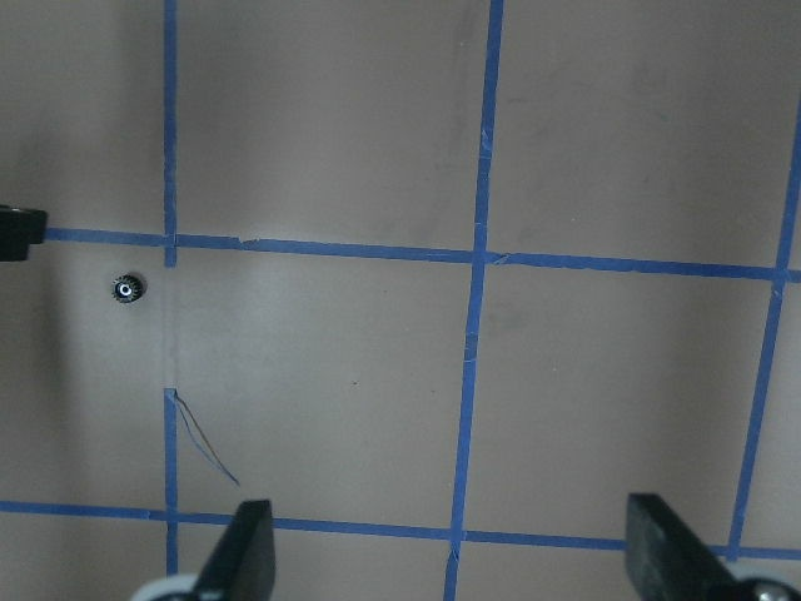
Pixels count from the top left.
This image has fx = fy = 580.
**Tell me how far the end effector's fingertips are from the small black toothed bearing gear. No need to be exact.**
39 centimeters

